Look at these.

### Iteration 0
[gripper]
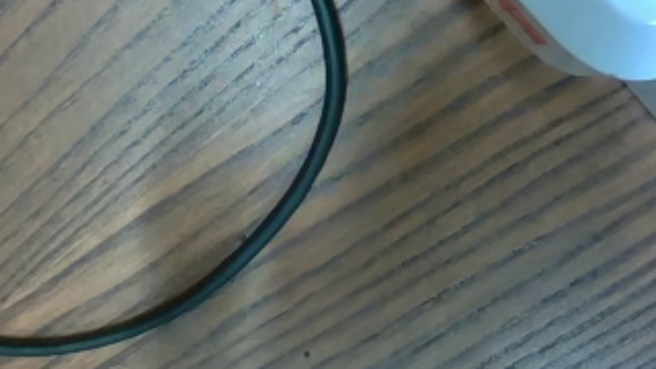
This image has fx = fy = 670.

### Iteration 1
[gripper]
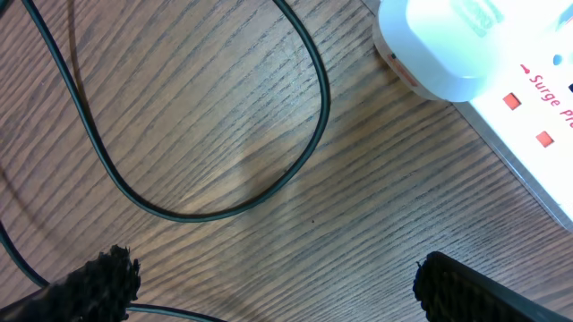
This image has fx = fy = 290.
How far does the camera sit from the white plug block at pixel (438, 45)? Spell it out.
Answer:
ninety-six millimetres
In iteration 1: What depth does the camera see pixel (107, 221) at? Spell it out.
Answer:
two hundred seven millimetres
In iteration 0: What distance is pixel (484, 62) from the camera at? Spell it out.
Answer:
one hundred sixty-three millimetres
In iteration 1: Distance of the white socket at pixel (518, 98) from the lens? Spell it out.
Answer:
one hundred twenty-four millimetres
